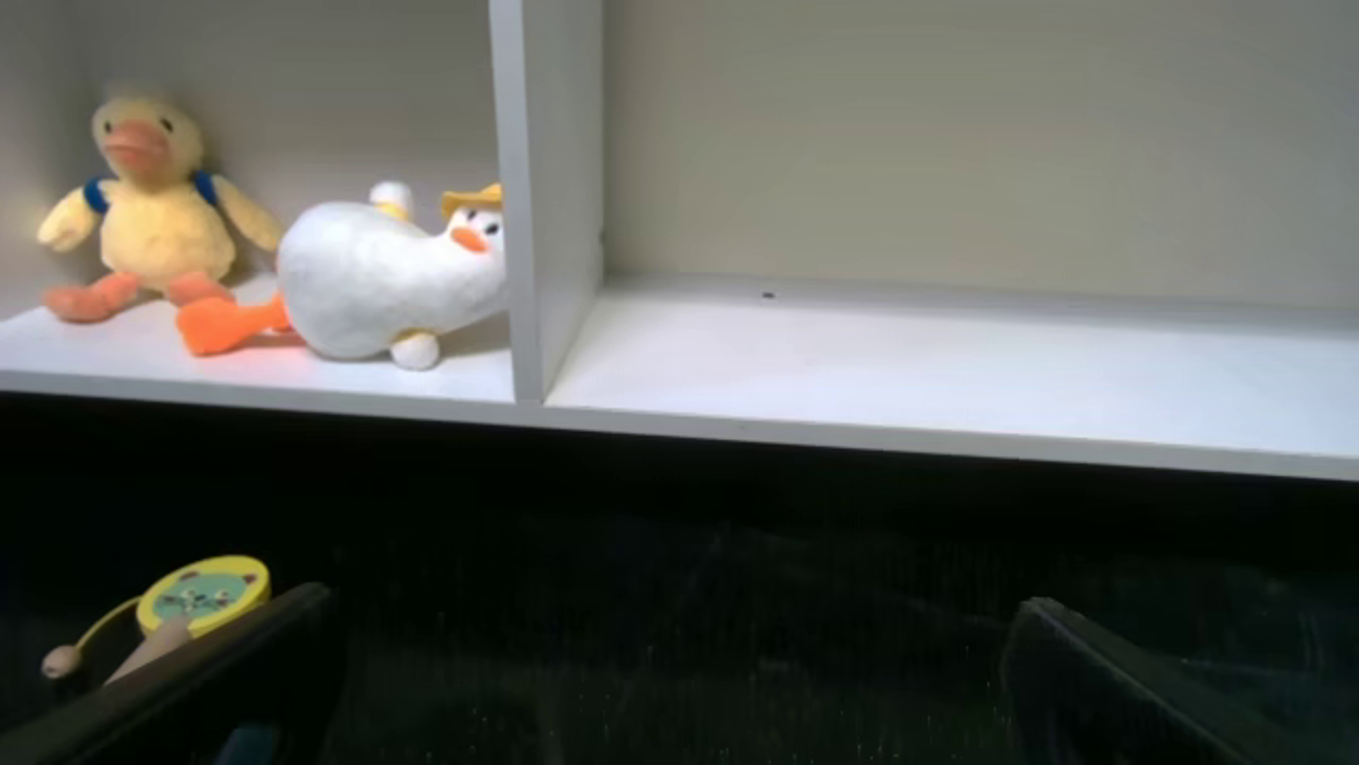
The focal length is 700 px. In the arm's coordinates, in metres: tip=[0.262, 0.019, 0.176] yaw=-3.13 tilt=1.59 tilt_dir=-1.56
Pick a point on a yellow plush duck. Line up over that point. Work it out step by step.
Yellow plush duck: at (162, 202)
Spot straight below the gripper: below the image
Offset right in the image ≈ -0.291 m
Offset up in the image ≈ 0.307 m
Image right, in the arm's axes = (cos(yaw), sin(yaw)) = (cos(-3.13), sin(-3.13)) = (-1.000, -0.012)
Image up, in the arm's axes = (-sin(yaw), cos(yaw)) = (0.012, -1.000)
Move = offset right × image right + offset up × image up = -0.291 × (-1.000, -0.012) + 0.307 × (0.012, -1.000) = (0.295, -0.304) m
Goal = tip + move = (0.262, 0.019) + (0.295, -0.304) = (0.557, -0.285) m
Distance to move = √(0.295² + (-0.304)²) = 0.424 m
Lined up before moving (within 0.02 m)? 0.424 ≥ 0.02, so no
